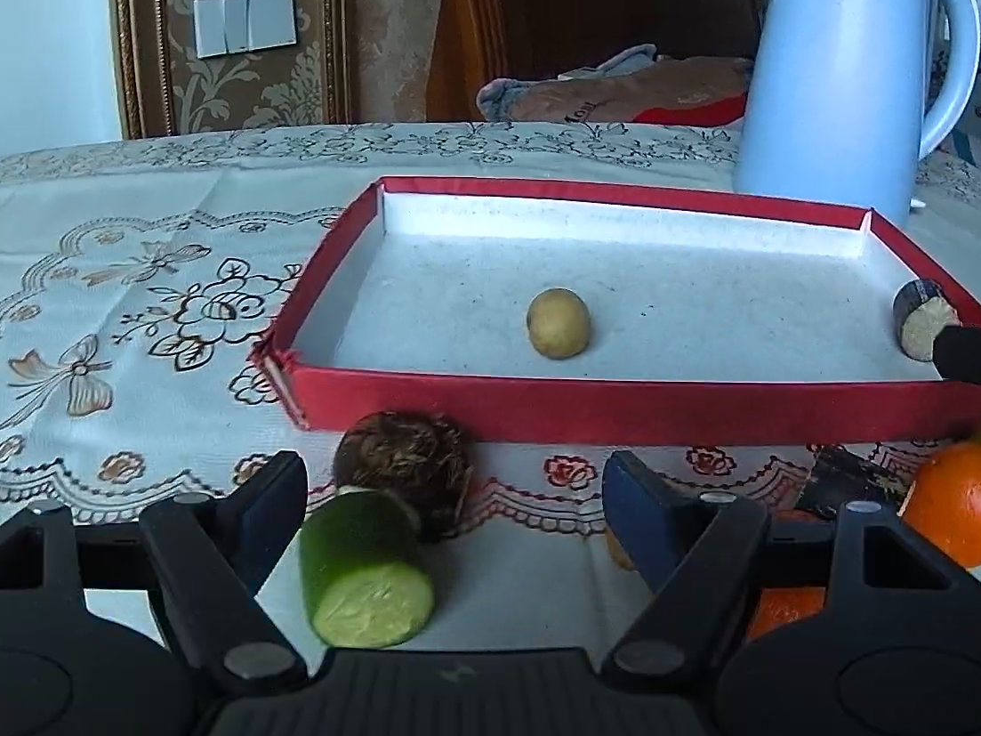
the depth at the small round tan fruit at [558, 319] in inches? Roughly is fine. Reply in plain English.
It's roughly 11 inches from the lens.
I'd like to know the width of the small round tan fruit at [558, 319]. [inches] Roughly is fine. Reply in plain English.
Approximately 1 inch.
From the camera, how far is the tall pale blue kettle in inches? Roughly is fine. Reply in plain English.
It's about 16 inches away.
